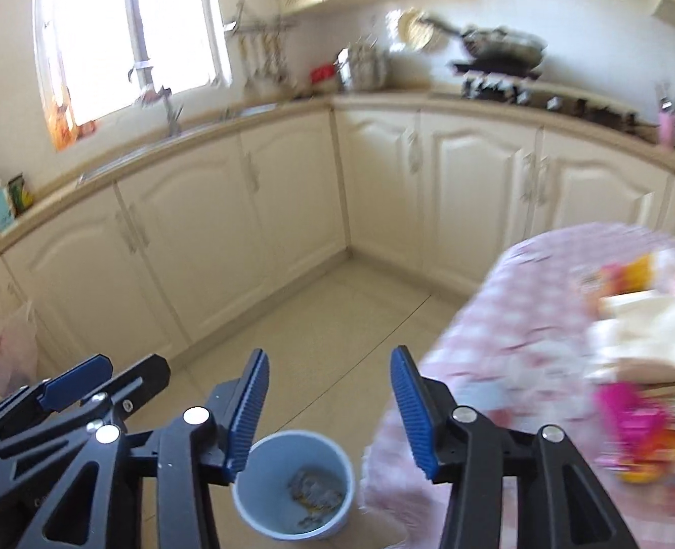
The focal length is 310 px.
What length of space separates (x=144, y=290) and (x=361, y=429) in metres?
0.796

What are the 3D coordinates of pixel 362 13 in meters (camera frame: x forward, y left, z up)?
(1.259, -0.147, 1.424)

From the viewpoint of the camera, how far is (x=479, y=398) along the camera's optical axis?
0.155 meters

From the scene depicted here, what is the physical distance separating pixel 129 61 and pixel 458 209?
158.5cm

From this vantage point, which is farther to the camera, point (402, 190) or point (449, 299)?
point (449, 299)

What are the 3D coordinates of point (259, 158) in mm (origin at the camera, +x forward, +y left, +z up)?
(998, 264, 399)

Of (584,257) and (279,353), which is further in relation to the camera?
(279,353)

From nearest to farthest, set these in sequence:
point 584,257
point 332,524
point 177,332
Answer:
point 584,257 < point 332,524 < point 177,332

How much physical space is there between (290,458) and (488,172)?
0.938 m

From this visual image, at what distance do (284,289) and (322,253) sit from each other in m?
0.237

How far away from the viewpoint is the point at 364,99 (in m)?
0.987

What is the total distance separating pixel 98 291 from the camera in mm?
743

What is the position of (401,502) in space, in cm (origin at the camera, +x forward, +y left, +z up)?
(17.7, -4.7, -16.3)

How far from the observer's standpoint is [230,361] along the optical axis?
1.087 metres

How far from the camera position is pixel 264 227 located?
1.122 m

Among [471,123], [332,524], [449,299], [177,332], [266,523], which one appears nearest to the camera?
[332,524]

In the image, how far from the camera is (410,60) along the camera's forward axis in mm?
1273

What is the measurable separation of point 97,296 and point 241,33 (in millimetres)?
1402

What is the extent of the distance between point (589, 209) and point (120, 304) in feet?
4.598

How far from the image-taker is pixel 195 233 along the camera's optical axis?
3.046 feet

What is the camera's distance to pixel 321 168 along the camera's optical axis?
47.60 inches

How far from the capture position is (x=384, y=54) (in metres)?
1.224

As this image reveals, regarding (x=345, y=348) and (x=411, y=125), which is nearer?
(x=411, y=125)
